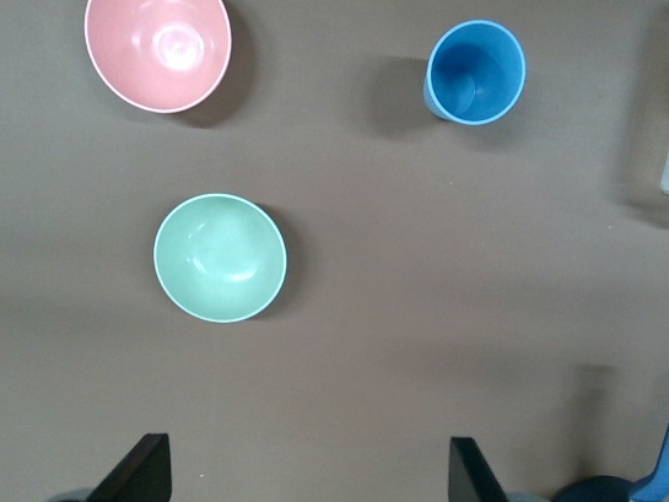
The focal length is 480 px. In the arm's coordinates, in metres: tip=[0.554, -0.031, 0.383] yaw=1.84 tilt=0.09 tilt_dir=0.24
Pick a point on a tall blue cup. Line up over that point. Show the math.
Tall blue cup: at (474, 81)
Where the gripper would land: (333, 256)
Gap right in the picture ≈ 0.151 m
Gap up in the picture ≈ 0.186 m
Picture right, in the arm's axes = (cos(yaw), sin(yaw)) = (cos(1.84), sin(1.84)) = (-0.266, 0.964)
Picture up, in the arm's axes = (-sin(yaw), cos(yaw)) = (-0.964, -0.266)
Move = gap right · picture right + gap up · picture up = 0.151 · (-0.266, 0.964) + 0.186 · (-0.964, -0.266) = (-0.219, 0.096) m
Goal = tip + move = (0.554, -0.031) + (-0.219, 0.096) = (0.335, 0.065) m
Length of the move = √((-0.219)² + 0.096²) = 0.239 m
Lined up already (within 0.02 m)? 0.239 ≥ 0.02, so no
